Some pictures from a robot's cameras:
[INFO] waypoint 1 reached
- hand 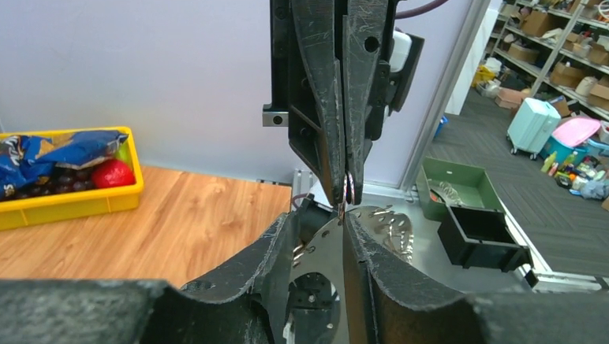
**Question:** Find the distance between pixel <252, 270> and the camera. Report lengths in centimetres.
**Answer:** 8.5 cm.

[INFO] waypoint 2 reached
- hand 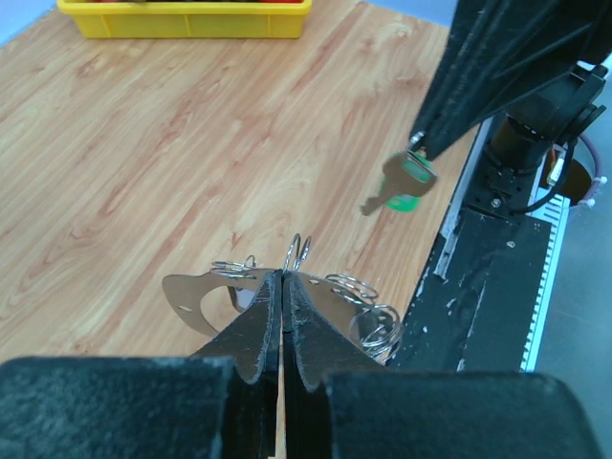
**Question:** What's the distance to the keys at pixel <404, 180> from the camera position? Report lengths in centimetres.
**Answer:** 19.7 cm.

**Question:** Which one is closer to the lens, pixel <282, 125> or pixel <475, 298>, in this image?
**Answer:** Pixel <475, 298>.

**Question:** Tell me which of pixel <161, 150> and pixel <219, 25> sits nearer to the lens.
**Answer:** Pixel <161, 150>.

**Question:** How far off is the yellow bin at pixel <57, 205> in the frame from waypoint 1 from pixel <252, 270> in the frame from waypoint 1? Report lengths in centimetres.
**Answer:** 66.1 cm.

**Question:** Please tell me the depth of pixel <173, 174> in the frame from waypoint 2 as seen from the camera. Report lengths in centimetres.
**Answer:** 51.1 cm.

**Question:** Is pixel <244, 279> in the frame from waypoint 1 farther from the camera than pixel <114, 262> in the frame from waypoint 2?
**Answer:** No.

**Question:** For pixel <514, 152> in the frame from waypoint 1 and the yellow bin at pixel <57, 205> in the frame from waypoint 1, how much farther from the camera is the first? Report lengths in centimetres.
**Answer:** 271.3 cm.

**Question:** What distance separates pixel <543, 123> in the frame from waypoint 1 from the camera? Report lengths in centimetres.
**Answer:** 311.1 cm.

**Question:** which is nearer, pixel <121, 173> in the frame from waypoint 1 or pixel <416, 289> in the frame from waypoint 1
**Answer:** Pixel <416, 289> in the frame from waypoint 1.

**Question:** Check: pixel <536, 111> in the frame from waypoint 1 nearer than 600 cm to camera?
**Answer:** Yes.

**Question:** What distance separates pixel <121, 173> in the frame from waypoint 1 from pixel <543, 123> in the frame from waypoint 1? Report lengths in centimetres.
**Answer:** 360.6 cm.

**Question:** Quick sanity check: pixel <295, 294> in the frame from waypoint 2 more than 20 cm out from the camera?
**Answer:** No.

